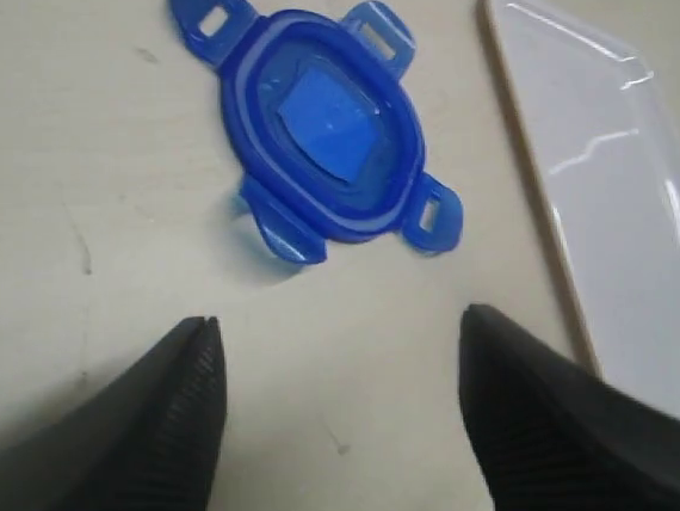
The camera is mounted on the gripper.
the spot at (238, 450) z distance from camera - 0.154 meters
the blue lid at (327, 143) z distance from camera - 0.206 meters
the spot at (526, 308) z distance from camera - 0.251 meters
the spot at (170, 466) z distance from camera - 0.088 meters
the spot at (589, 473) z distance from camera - 0.065 meters
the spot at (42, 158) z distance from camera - 0.144 meters
